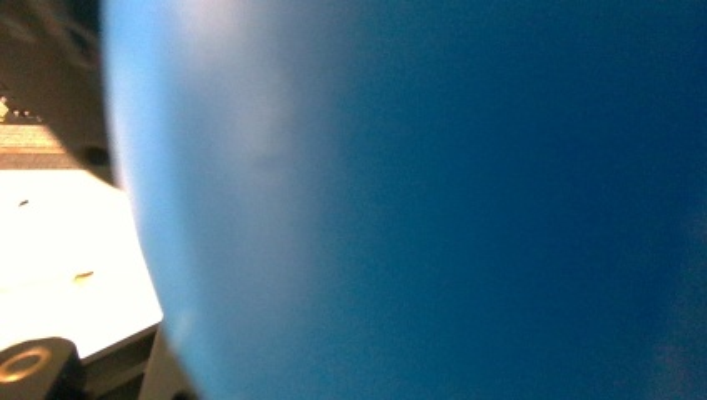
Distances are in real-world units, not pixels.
How far is point 87,284 to point 77,299? Answer: Around 1.2 cm.
Estimate depth: point 87,284. Answer: Its depth is about 27.2 cm.
How far back from the lens is point 77,299? Answer: I'd say 26.4 cm.
